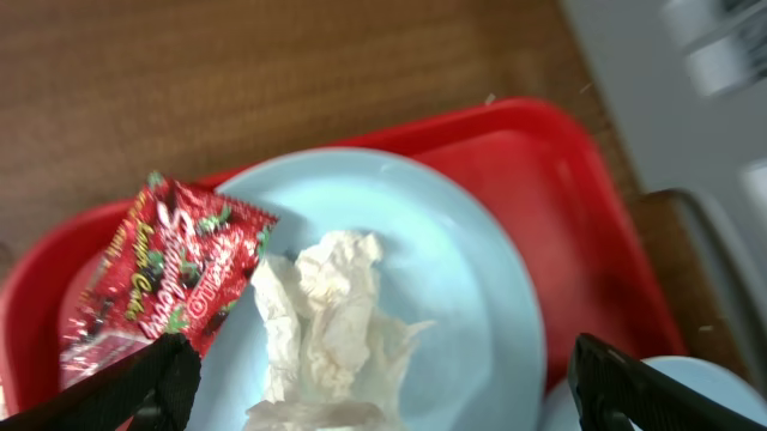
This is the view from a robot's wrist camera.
Ignoring the half of the frame that the part of the red tray at column 509, row 147 is missing from, which half remains to look at, left or right?
right

Suppose a camera move to centre the red wrapper at column 165, row 286 is too large. Which side of centre will the red wrapper at column 165, row 286 end up on, left or right?
right

If the red wrapper at column 165, row 286 were dragged vertically to the bottom of the photo, would the bottom-left quarter contain it?
yes

If someone accidentally deleted half the image and the part of the red tray at column 509, row 147 survived, which half went, left or right?
left

